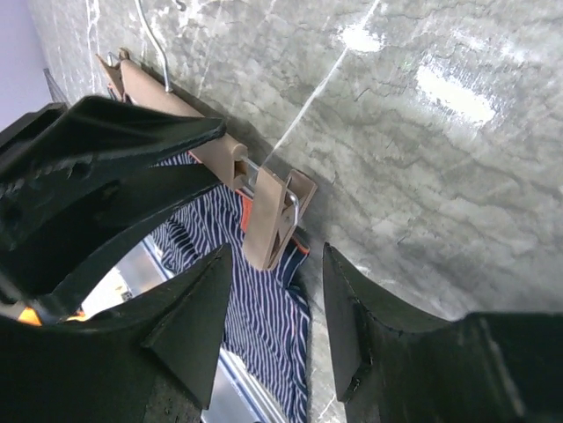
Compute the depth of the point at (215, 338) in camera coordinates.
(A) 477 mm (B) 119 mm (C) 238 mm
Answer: (B)
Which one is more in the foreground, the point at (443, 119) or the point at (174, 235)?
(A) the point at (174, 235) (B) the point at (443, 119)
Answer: (B)
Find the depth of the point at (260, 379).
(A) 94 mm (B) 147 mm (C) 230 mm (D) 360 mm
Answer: (D)
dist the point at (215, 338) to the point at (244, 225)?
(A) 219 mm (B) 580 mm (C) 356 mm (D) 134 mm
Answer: (D)
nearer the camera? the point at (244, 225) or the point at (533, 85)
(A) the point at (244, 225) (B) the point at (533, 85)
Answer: (B)
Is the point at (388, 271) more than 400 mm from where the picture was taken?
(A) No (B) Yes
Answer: (A)
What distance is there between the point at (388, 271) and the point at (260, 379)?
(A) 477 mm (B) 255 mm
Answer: (B)
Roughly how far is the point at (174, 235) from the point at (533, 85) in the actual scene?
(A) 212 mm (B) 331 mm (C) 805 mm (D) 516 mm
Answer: (B)
